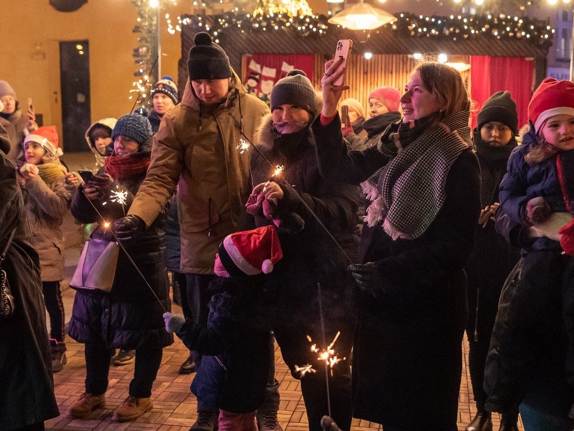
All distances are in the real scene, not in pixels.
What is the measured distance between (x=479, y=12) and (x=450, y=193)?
40.3ft

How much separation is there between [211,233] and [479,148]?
1705 mm

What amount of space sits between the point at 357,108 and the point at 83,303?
2.57 m

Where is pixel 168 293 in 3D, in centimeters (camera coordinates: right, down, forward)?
(-77, 51, 490)

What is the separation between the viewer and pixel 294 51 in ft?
44.1

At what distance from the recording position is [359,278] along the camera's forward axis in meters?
2.89

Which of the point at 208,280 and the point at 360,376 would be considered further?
the point at 208,280

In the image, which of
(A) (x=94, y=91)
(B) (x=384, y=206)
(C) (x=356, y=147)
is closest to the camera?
(B) (x=384, y=206)

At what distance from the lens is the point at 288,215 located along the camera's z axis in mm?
3136

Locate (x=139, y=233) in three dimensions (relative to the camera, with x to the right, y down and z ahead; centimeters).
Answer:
(-73, 9, 374)

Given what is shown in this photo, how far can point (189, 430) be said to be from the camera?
14.3 feet

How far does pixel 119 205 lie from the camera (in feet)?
14.9

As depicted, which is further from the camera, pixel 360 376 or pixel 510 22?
pixel 510 22

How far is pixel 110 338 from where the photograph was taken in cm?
455

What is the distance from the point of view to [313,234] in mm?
3360

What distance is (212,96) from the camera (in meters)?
4.05

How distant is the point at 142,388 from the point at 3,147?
2.18 m

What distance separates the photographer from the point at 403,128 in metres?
2.99

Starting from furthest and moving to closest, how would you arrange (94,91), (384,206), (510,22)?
(94,91), (510,22), (384,206)

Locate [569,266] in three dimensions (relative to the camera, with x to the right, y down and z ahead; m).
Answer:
(1.06, 0.19, 2.74)

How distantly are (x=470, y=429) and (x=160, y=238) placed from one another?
7.21 ft

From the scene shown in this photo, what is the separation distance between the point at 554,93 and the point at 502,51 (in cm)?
1103

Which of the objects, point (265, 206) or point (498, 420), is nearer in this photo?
point (265, 206)
